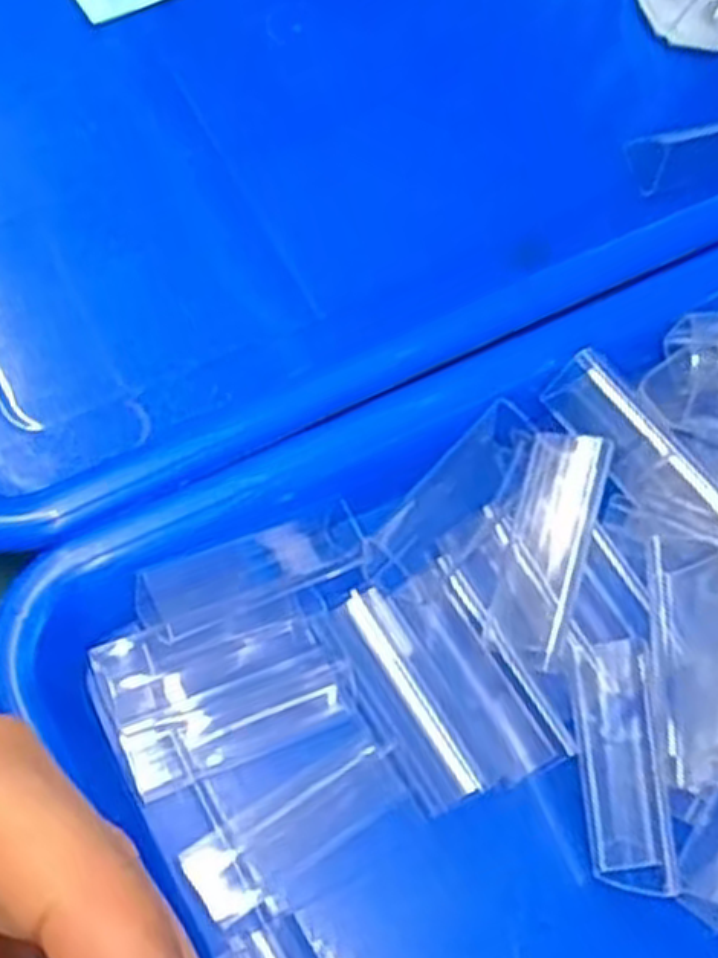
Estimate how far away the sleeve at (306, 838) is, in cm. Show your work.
Edges: (183, 875), (385, 750)
Physical size: about 5.4 cm
Apparent size = sqrt((385 - 183)^2 + (875 - 750)^2) = 238 px
Focal length: about 1080 px
Distance from the camera = focal length * physical size / apparent size = 1080 * 5.4 / 238 = 24.5 cm
